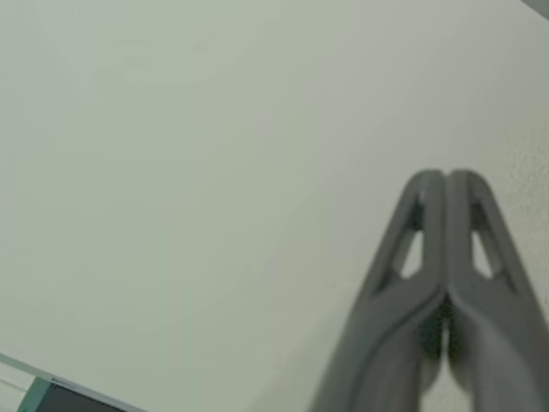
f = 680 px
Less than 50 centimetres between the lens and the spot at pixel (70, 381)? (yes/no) no
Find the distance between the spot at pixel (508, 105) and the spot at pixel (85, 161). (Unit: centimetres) The straight-line distance between the spot at pixel (508, 105) and the spot at pixel (85, 161) is 53.5 centimetres.
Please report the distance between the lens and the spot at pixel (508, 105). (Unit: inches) The camera is separated from the spot at pixel (508, 105) by 28.8 inches.
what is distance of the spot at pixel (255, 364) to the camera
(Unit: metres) The spot at pixel (255, 364) appears at a camera distance of 1.158 metres.
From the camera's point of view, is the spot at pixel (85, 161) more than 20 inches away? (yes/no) yes
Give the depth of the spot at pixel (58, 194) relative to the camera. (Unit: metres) The spot at pixel (58, 194) is at a depth of 0.984 metres.
